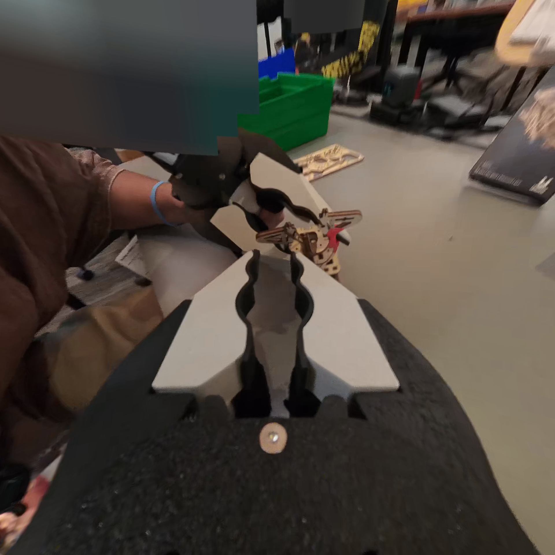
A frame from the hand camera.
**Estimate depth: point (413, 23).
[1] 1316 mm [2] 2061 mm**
2

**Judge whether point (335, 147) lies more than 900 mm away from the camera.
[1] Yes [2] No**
2

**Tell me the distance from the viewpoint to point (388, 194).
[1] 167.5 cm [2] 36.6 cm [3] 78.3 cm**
2

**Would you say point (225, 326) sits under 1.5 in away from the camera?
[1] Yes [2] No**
2

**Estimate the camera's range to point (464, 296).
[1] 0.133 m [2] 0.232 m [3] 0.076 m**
2

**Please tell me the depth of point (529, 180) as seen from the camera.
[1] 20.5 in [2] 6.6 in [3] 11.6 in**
3

